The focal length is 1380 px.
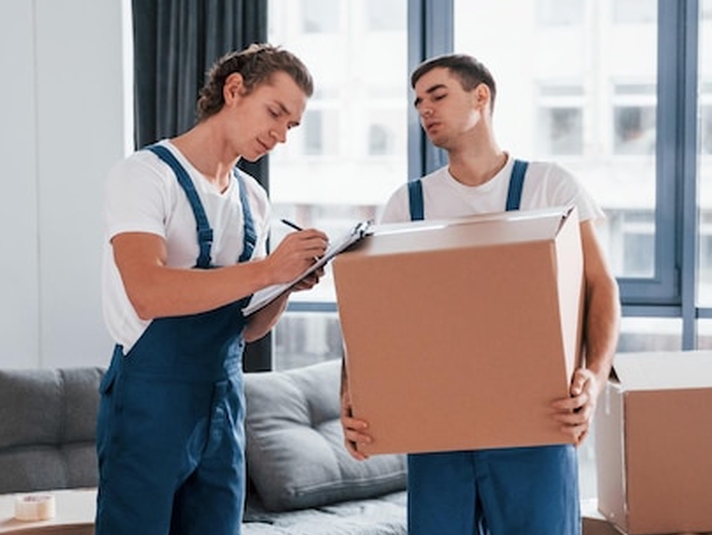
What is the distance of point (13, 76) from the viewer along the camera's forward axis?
15.0 feet

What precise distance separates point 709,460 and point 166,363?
159 cm

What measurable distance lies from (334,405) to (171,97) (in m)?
1.44

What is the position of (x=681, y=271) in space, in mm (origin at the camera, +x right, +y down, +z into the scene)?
(1154, 16, 4900)

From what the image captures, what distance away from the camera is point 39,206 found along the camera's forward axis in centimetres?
471

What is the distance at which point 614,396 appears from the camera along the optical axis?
3.44m

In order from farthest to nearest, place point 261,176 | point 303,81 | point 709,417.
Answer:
point 261,176 → point 709,417 → point 303,81

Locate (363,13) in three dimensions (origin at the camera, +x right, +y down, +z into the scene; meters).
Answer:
(0.03, -0.93, 5.06)

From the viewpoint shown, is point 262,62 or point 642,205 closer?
point 262,62

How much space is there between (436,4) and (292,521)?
86.2 inches

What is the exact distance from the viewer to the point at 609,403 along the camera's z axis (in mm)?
3497

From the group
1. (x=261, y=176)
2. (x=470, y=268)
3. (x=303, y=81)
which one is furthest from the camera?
(x=261, y=176)

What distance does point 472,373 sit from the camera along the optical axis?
85.8 inches

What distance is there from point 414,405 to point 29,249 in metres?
2.75

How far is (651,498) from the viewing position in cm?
340

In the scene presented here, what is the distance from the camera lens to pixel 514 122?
16.5 feet

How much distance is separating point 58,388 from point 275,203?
1.70m

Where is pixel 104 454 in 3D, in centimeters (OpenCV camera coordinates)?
(-44, 33, 241)

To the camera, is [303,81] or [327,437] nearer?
[303,81]

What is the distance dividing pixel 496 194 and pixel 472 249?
47 cm

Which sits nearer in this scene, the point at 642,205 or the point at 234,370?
the point at 234,370

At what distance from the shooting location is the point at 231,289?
2308 millimetres

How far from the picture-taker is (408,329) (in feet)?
7.14
